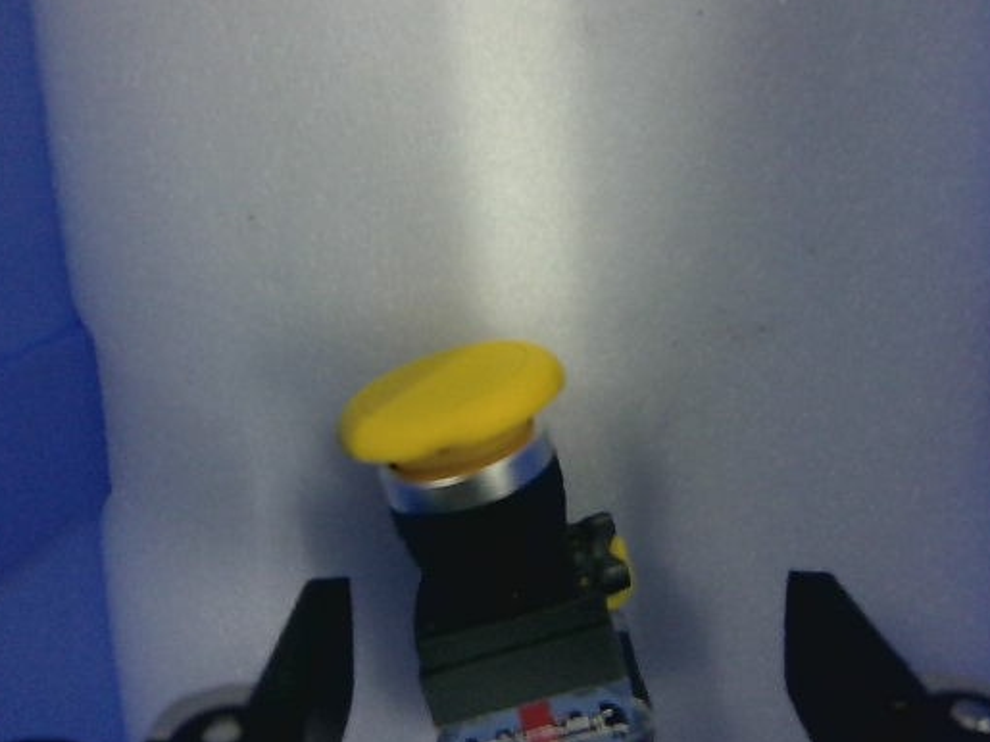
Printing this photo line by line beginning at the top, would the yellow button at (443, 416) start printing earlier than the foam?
No.

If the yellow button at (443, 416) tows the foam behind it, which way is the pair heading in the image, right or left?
Left.

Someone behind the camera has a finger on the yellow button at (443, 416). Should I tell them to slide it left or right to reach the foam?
Right.

